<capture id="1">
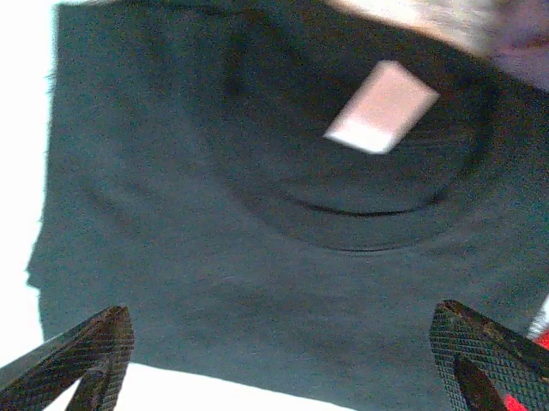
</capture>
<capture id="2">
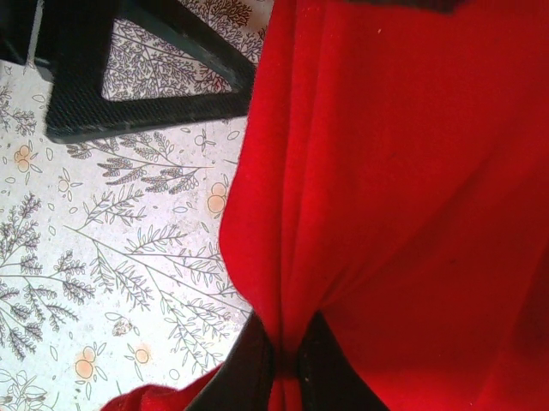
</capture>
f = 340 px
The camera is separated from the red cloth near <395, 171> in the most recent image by 13.2cm.
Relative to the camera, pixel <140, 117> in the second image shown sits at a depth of 11.4cm.
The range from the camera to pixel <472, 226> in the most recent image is 13.9cm.
